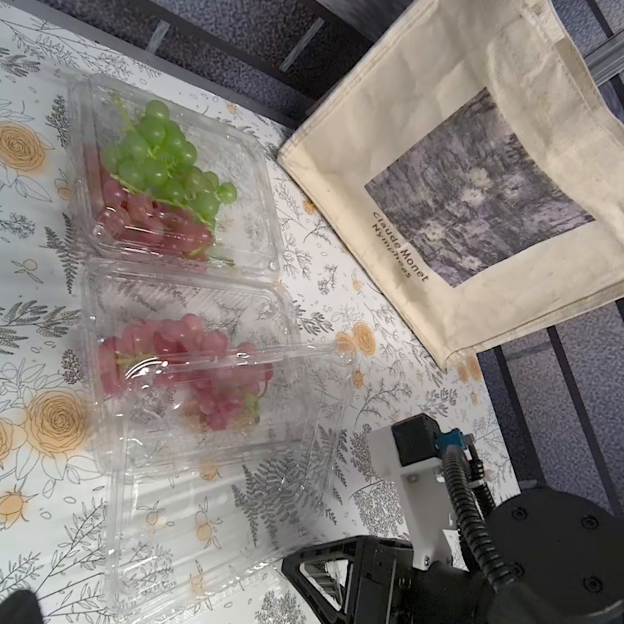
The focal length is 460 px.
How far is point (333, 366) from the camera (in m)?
0.495
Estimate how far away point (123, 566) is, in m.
0.299
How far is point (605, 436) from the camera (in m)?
0.654
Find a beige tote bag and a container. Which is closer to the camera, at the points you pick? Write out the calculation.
Beige tote bag: at (499, 202), depth ~ 46.2 cm
Container: at (142, 219), depth ~ 33.6 cm
Depths: 33.6 < 46.2
Answer: container
